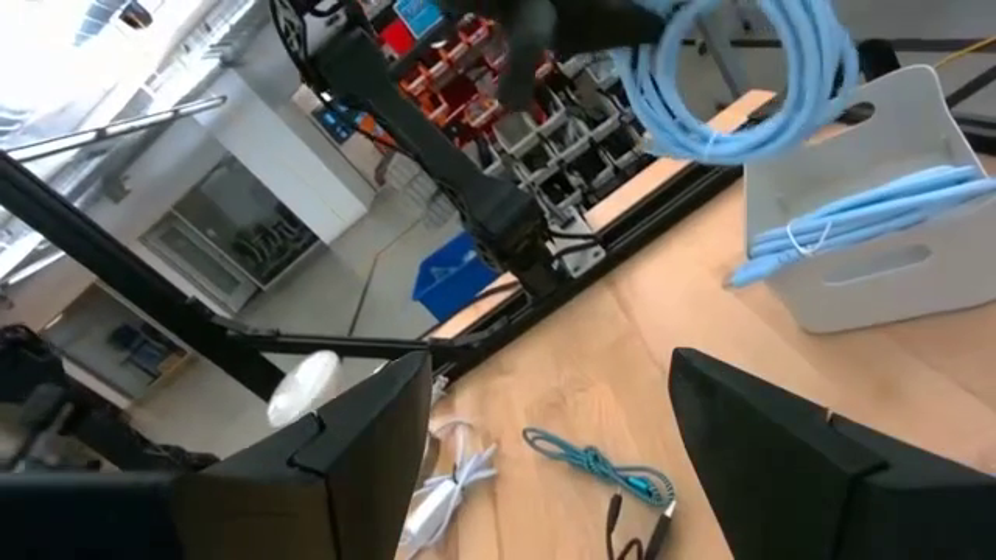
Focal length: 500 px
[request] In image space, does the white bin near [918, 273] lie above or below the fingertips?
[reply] above
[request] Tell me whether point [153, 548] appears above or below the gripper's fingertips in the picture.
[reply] below
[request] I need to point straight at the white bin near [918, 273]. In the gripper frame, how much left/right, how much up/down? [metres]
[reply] right: 0.233 m; down: 0.040 m
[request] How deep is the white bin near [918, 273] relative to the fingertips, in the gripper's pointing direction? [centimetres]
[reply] 17.7 cm
